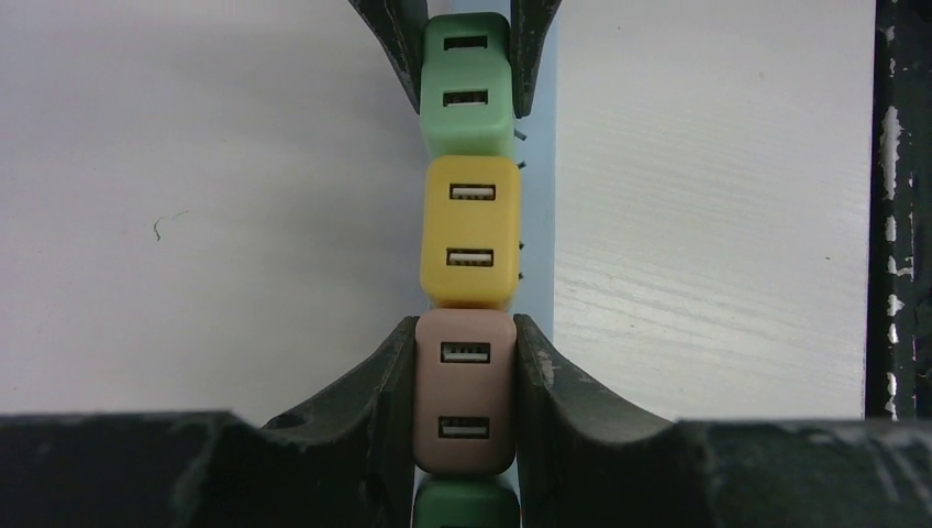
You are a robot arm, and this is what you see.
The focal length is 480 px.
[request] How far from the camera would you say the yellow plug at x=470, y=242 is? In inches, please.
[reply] Around 4.9 in
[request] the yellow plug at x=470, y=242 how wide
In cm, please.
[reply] Around 2.5 cm
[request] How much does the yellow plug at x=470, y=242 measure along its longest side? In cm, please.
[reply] Around 4.0 cm
